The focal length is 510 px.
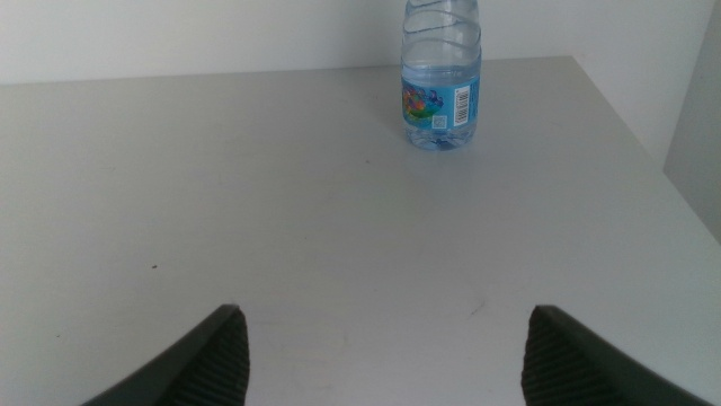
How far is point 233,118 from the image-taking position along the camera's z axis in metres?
0.528

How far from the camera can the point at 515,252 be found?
0.350m

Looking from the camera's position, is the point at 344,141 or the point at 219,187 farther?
the point at 344,141

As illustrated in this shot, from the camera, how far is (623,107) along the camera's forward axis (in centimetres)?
63.0

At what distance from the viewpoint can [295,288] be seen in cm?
33.5

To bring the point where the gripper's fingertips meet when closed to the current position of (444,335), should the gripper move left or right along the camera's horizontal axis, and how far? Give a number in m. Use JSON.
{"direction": "right", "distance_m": 0.043}

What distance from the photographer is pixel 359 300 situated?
1.060ft

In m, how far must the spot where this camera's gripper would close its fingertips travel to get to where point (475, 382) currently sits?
0.175

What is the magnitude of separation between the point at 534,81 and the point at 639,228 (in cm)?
25.2

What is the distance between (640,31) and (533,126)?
0.214 m

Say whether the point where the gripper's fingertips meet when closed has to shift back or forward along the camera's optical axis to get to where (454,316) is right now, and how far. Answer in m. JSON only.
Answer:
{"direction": "forward", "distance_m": 0.190}

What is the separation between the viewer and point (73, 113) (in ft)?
1.816

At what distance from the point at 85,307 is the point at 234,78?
35.6 cm

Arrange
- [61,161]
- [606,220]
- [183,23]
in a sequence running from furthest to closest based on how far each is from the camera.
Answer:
1. [183,23]
2. [61,161]
3. [606,220]

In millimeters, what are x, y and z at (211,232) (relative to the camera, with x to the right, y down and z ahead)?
(-112, 23, 384)

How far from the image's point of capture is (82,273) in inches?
13.96

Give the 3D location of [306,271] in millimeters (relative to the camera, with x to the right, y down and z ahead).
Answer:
(-36, 47, 347)

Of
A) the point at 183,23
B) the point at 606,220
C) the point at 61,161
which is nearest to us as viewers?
the point at 606,220

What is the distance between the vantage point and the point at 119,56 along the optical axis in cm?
62.6

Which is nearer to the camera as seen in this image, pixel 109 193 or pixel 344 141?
pixel 109 193

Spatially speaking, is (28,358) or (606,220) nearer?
(28,358)

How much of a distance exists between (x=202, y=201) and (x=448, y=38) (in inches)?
9.39

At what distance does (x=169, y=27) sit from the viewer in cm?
60.2

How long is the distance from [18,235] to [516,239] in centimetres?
37.3

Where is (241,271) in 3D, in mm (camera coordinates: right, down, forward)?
(-81, 47, 350)

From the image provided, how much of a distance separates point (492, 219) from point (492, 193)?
0.032 meters

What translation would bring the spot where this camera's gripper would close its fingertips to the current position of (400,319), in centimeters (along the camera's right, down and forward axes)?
(1.8, 4.0, 19.0)
